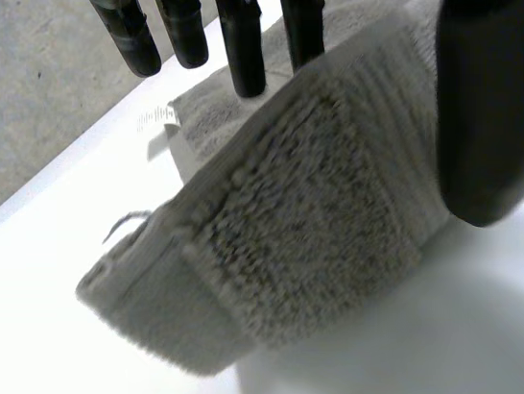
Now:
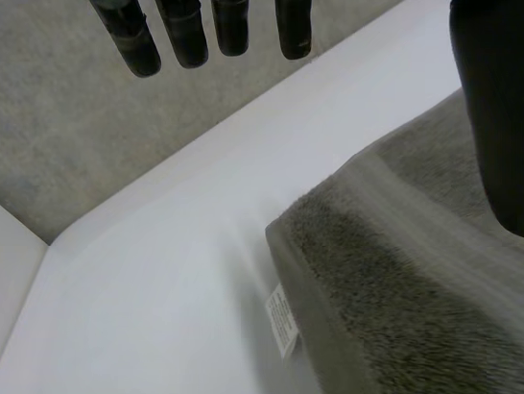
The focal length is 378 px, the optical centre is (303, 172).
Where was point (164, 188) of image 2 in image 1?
[23, 211]
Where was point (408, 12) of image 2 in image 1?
out of view
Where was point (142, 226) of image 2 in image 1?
out of view
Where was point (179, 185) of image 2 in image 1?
[37, 204]
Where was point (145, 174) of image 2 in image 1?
[7, 201]
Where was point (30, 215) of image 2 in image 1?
out of view
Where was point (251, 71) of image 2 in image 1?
[110, 71]
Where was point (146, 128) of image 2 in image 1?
out of view
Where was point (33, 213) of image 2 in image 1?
out of view
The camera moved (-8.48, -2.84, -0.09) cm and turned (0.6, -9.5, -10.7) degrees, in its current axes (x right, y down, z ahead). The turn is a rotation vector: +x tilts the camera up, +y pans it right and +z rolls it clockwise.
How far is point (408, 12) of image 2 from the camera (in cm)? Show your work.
In image 1: out of view, so can't triangulate
Depth by eye ≈ 63.6 cm
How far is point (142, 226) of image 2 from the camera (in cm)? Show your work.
In image 1: out of view, so can't triangulate
Depth by eye ≈ 48.3 cm
